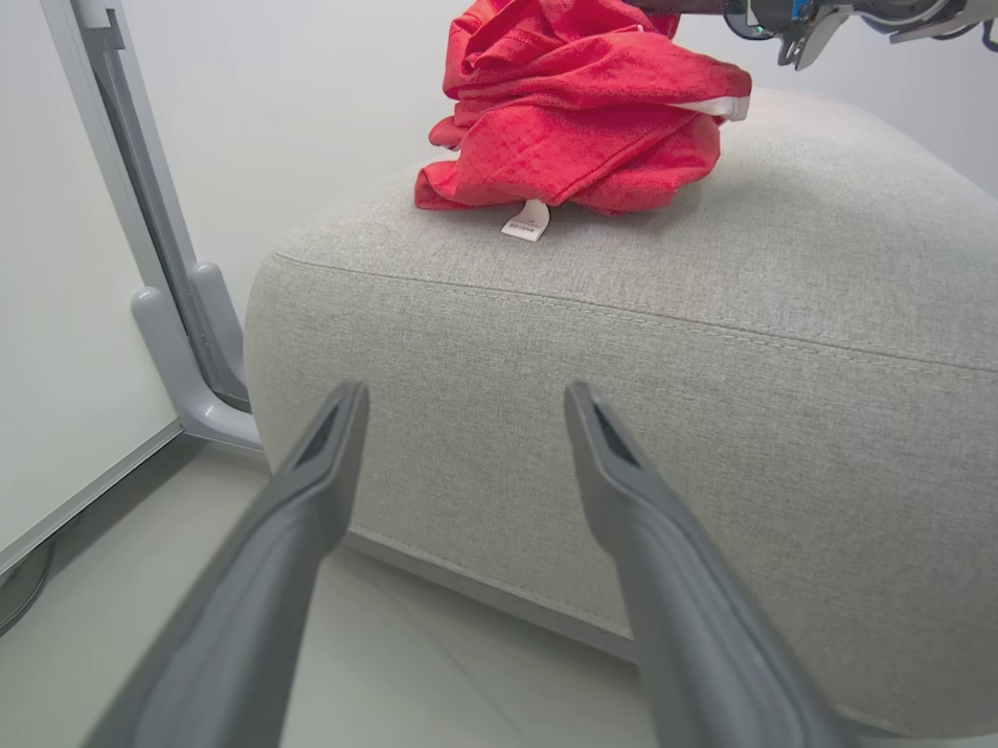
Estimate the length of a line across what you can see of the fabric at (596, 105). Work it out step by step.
Physical span ~ 18.0 cm
Endpoints: (459, 102), (745, 110)
Span in the image = sqrt((745 - 459)**2 + (110 - 102)**2) = 286 px
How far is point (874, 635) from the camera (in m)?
0.251
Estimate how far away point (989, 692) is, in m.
0.241
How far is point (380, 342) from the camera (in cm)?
32.3
